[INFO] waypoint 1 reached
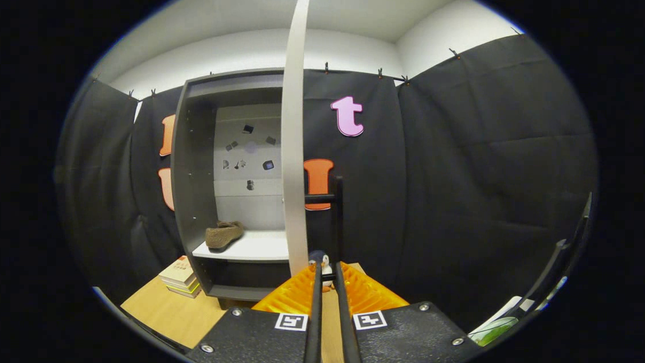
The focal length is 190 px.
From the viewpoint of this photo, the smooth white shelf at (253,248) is 51.9cm away.
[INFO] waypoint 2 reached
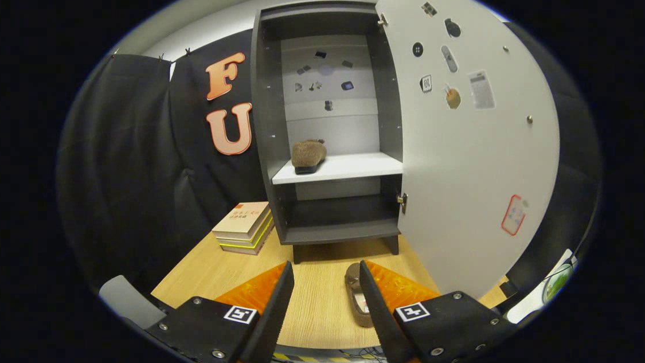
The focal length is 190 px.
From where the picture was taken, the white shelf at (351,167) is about 47.4cm away.
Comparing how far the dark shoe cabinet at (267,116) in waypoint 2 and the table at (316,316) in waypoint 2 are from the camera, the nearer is the table.
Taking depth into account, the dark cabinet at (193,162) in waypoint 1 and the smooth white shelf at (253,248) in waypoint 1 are 37.7cm apart.
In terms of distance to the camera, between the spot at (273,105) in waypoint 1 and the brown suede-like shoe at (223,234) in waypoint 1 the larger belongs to the spot at (273,105) in waypoint 1.
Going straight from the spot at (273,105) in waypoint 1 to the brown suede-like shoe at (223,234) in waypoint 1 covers 61.8cm.
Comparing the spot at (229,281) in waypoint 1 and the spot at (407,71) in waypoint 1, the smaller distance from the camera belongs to the spot at (229,281) in waypoint 1.
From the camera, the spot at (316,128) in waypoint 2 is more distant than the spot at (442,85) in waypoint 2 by 45.1cm.
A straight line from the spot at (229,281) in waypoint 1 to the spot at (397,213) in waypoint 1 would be 89.5cm long.
